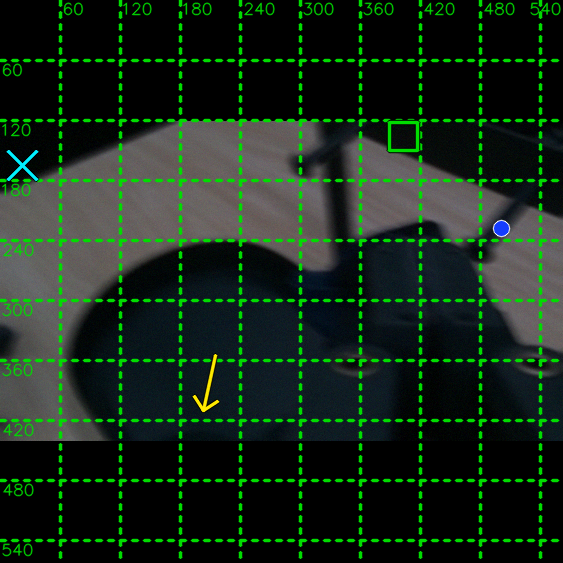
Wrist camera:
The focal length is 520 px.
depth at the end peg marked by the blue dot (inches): 5.5
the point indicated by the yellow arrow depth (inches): 12.9
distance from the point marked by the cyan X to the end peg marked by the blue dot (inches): 37.7
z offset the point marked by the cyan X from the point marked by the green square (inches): 29.9
